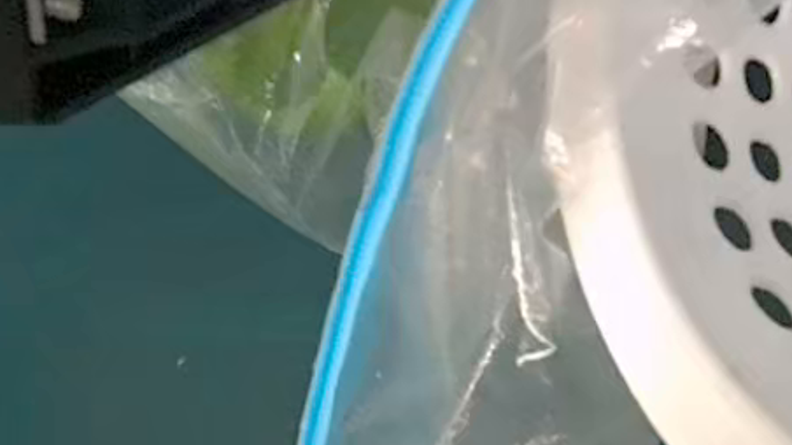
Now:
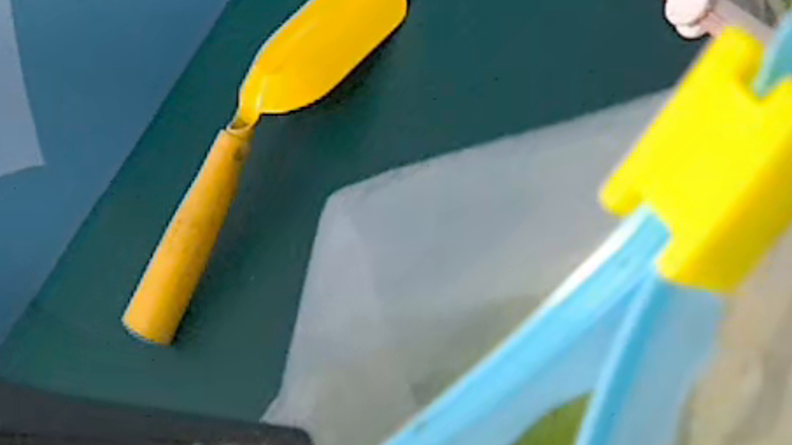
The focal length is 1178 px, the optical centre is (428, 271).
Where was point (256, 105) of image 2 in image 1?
out of view
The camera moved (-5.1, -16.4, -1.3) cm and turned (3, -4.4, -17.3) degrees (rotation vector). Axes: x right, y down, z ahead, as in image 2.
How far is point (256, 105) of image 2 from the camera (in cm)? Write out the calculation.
Same point in image 1: out of view, so can't triangulate
Depth ~ 59.0 cm
